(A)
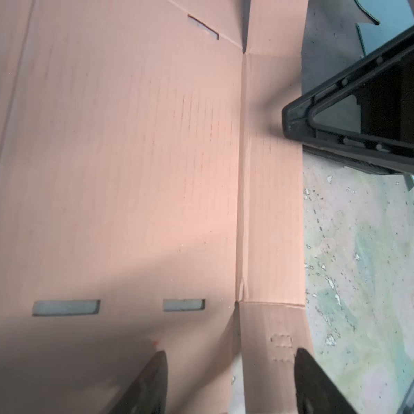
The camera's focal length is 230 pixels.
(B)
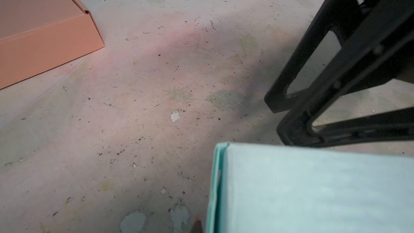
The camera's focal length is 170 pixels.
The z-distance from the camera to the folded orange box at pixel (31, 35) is 19.1 cm.
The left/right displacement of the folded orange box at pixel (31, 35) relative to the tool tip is 20.3 cm to the left.
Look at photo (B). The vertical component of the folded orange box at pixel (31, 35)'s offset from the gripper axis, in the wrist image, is 8.9 cm up.
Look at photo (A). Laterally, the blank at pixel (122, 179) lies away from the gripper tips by 4.5 cm to the left.
